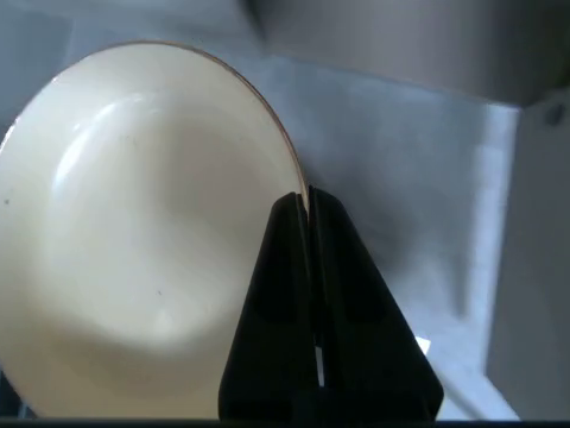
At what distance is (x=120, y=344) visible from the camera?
161mm

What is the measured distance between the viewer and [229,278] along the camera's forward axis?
0.159m

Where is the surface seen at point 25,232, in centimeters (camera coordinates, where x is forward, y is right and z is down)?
(16.2, -11.1, 0.8)

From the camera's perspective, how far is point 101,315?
0.542 ft

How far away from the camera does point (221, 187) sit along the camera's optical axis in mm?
159

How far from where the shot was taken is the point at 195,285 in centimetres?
16.4

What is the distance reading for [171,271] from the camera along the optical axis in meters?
0.167

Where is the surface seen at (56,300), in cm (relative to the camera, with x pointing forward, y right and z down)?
(16.3, -9.8, 3.7)

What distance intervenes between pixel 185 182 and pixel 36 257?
72mm

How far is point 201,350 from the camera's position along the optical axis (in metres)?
0.154

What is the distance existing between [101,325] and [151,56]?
11.2 cm

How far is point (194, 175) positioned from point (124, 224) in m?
0.040

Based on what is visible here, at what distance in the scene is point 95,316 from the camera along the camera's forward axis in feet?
0.540

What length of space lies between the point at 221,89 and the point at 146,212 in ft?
0.208

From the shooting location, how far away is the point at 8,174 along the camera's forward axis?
0.155 metres

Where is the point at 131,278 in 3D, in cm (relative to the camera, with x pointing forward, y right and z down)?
(16.8, -6.7, 2.8)

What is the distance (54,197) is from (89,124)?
3.6cm

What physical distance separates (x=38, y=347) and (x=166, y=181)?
8.5 centimetres
